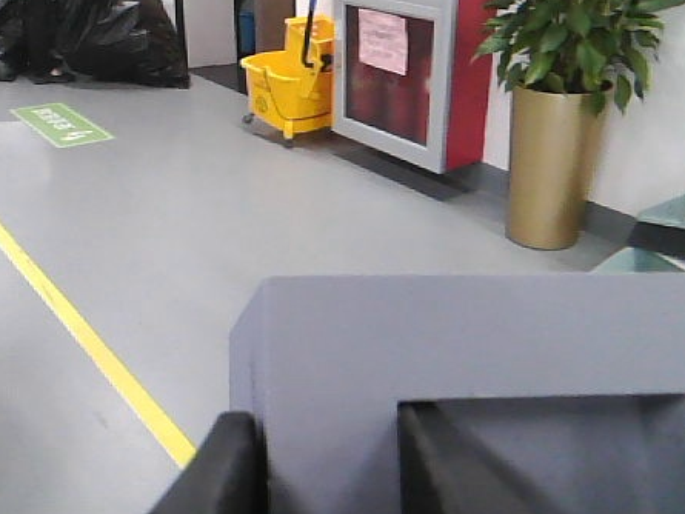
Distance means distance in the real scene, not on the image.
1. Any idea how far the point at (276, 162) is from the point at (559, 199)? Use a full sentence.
In the real scene, the point at (276, 162) and the point at (559, 199) are separated by 1.31 m, point to point.
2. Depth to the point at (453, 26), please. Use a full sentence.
The point at (453, 26) lies at roughly 2.74 m from the camera.
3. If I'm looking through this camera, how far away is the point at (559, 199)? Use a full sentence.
Judging by eye, the point at (559, 199) is 2.55 m from the camera.
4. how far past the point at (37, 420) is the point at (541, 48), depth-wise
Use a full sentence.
The depth offset of the point at (541, 48) relative to the point at (37, 420) is 0.58 m.
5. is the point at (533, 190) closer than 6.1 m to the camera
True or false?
True
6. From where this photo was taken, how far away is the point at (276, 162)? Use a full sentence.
In this image, the depth of the point at (276, 162) is roughly 3.35 m.
